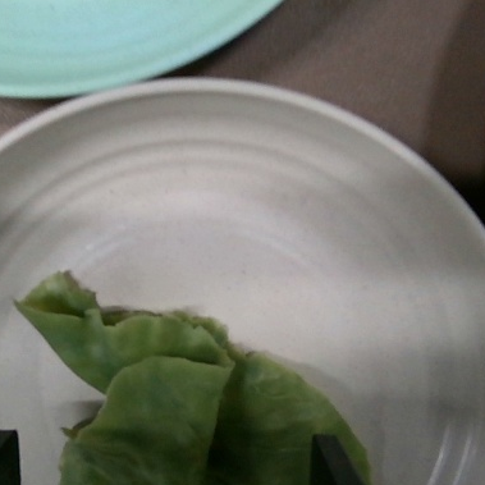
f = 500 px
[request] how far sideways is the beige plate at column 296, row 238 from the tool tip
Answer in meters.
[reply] 0.041 m right or so.
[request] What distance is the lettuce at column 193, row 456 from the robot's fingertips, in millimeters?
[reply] The lettuce at column 193, row 456 is 17 mm away.
